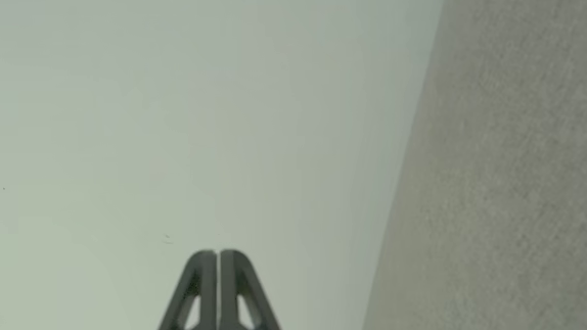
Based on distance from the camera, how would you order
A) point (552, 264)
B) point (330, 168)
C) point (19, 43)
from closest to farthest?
point (552, 264)
point (19, 43)
point (330, 168)

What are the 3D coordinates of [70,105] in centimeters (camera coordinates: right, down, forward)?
(-28.0, -7.7, 60.9)

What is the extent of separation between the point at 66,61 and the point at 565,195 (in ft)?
1.78

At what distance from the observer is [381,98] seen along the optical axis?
25.29 inches

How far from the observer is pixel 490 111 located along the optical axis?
0.943 ft

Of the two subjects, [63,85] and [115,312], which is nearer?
[63,85]

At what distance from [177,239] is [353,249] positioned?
0.853ft

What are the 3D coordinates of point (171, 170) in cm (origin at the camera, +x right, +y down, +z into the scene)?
(-16.4, 0.5, 66.3)

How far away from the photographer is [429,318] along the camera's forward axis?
0.35 metres

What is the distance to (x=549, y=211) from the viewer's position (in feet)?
0.76

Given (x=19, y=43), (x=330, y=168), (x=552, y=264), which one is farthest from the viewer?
(x=330, y=168)

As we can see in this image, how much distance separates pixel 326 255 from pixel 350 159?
0.528ft

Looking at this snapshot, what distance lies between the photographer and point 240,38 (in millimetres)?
591

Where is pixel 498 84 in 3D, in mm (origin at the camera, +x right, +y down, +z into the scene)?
(103, -40, 282)

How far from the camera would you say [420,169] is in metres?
0.38

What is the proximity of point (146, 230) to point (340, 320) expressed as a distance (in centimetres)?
35.2

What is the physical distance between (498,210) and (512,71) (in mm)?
69

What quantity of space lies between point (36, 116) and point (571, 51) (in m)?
0.58

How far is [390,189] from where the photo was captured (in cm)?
70.4

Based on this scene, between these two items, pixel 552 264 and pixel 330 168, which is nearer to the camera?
pixel 552 264

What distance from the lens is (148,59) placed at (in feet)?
1.94

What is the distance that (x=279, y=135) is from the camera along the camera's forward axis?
0.65 metres

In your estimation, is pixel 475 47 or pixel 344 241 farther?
pixel 344 241
